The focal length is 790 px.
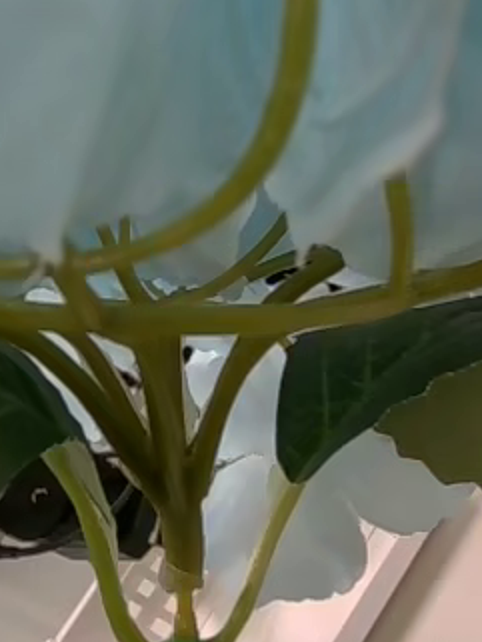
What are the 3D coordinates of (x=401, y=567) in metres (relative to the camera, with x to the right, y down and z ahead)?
(0.114, 0.177, 0.578)

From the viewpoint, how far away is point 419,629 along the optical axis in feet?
1.856

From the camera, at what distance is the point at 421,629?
564mm

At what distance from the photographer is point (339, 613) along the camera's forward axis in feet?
2.053

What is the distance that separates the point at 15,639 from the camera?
2.113m

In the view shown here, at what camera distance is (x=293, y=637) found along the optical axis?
0.650 meters

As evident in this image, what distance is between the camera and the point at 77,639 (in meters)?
0.753

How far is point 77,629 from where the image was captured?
0.755m

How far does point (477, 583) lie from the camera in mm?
548

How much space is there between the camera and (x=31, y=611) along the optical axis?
2128mm
